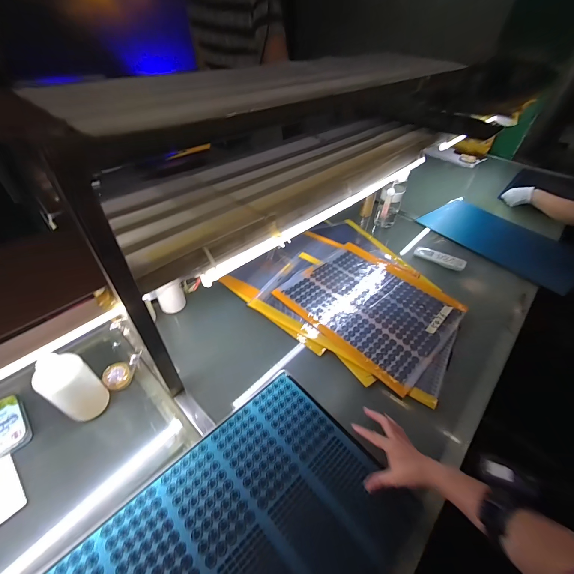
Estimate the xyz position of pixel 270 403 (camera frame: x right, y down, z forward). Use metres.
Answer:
(-0.035, 0.251, 0.612)

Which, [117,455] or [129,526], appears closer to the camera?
[129,526]

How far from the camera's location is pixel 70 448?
53.9 cm

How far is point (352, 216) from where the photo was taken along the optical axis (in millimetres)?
1229

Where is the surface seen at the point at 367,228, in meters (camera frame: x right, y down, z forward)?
(0.361, -0.263, 1.275)

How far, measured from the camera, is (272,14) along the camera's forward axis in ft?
3.28

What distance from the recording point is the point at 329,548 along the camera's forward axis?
1.512 feet

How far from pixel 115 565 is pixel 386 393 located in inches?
21.85

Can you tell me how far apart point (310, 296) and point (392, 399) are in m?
0.34

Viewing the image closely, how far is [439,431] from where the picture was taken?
23.46 inches

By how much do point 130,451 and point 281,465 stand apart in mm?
381

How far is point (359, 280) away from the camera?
900 millimetres

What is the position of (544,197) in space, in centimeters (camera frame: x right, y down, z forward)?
(119.5, -41.5, 132.4)

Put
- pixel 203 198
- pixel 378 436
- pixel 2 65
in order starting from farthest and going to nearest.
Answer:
pixel 2 65
pixel 203 198
pixel 378 436

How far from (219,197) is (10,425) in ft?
1.97

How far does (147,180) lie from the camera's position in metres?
1.58

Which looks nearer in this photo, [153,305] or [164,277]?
[164,277]

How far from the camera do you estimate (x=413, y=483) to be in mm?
479

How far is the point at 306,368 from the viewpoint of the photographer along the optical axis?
67.6 centimetres

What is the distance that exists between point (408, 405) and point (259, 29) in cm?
130.6

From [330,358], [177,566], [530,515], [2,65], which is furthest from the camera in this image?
[2,65]

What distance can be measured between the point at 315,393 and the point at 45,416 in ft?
1.81

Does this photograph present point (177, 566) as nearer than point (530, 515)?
No
